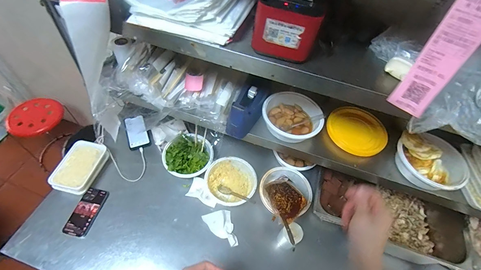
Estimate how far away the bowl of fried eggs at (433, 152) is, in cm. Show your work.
Edge pixels: (396, 145), (468, 181)
Physical size across the line of sight ≈ 21.2 cm
Apparent size = √((468 - 396)² + (181 - 145)²) = 80 px
Focal length ≈ 240 px
Depth = focal length · physical size / apparent size = 240 · 21.2 / 80 = 63.6 cm
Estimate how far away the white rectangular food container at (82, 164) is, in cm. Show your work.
Edge pixels: (97, 143), (62, 191)
Physical size across the line of sight ≈ 19.9 cm
Apparent size = √((97 - 62)² + (191 - 143)²) = 59 px
Depth = focal length · physical size / apparent size = 240 · 19.9 / 59 = 80.9 cm
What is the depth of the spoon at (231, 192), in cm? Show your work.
Edge pixels: (217, 187), (255, 202)
Physical size across the line of sight ≈ 13.1 cm
Apparent size = √((255 - 217)² + (202 - 187)²) = 41 px
Depth = focal length · physical size / apparent size = 240 · 13.1 / 41 = 76.7 cm
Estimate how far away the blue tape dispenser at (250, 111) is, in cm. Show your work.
Edge pixels: (259, 77), (235, 138)
Physical size across the line of sight ≈ 18.2 cm
Apparent size = √((259 - 235)² + (138 - 77)²) = 66 px
Depth = focal length · physical size / apparent size = 240 · 18.2 / 66 = 66.2 cm
